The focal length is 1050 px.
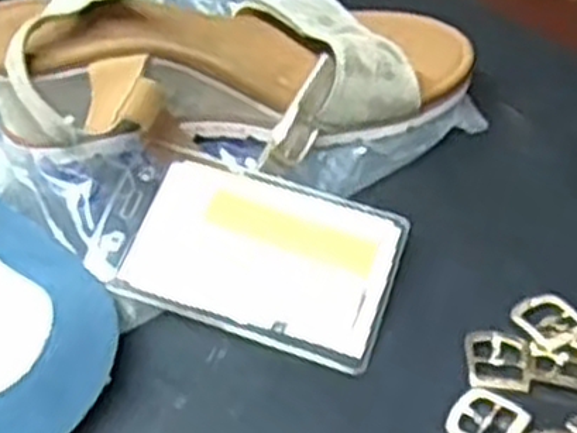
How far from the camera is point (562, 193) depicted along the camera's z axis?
1.611 ft

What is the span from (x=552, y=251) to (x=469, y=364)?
0.08m

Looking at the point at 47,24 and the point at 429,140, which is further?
the point at 429,140

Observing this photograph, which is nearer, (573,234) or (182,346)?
(182,346)

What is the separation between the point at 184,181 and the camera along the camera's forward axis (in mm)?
459

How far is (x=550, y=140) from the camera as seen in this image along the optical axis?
1.704ft

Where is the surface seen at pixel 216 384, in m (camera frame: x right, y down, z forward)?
(-0.028, 0.066, 0.415)

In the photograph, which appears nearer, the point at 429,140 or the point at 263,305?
the point at 263,305

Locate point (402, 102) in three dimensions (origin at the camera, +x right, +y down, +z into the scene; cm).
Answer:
(5.3, -5.3, 48.8)

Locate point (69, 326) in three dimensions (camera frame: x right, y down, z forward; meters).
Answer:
(-0.083, 0.042, 0.400)

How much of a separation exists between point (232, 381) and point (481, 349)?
10.1 cm

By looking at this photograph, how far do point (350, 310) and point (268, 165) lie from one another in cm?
8.2

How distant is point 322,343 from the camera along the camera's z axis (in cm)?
42.8

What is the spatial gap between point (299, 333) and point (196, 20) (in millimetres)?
177

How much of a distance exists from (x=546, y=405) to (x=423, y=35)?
198 millimetres

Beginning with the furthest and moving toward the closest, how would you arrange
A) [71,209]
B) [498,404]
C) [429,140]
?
[429,140], [71,209], [498,404]

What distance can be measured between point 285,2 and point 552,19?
58.14 inches

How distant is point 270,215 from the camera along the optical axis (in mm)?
452

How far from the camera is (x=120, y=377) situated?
415 mm

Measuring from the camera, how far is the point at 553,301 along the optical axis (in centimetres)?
44.6

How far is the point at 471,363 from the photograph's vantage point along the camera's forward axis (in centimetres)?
42.2

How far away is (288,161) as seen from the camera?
0.48 m

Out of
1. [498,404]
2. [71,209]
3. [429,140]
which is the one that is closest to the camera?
[498,404]
